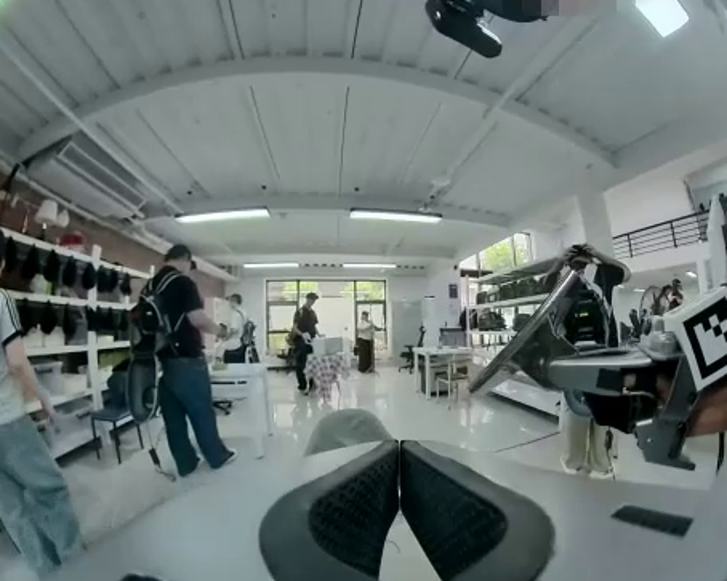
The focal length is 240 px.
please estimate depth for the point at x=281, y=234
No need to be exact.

From where the picture was taken, the point at x=281, y=234 is about 433 centimetres away.

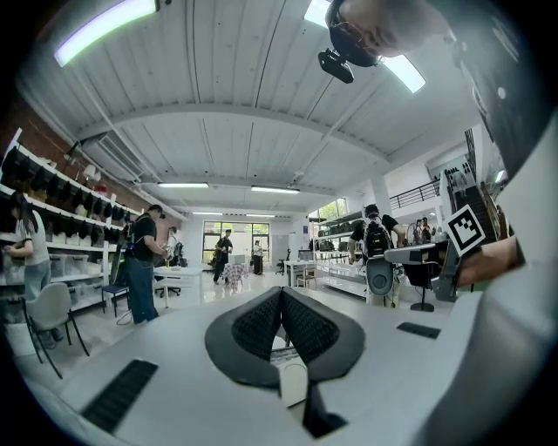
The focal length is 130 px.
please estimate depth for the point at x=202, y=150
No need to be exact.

From where the picture was taken, the point at x=202, y=150 is about 201 centimetres away.

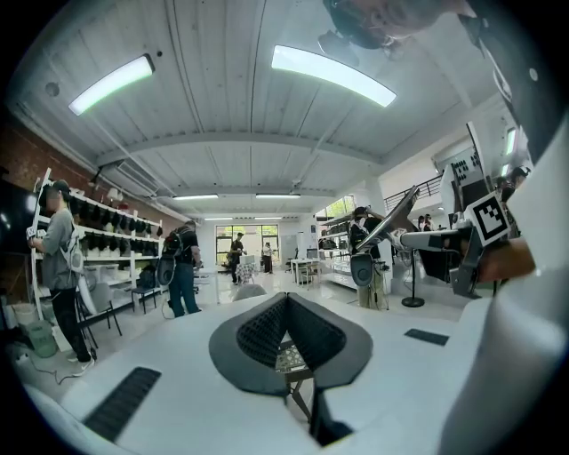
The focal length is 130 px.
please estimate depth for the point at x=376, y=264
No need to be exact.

From where the picture was taken, the point at x=376, y=264 is about 157 centimetres away.

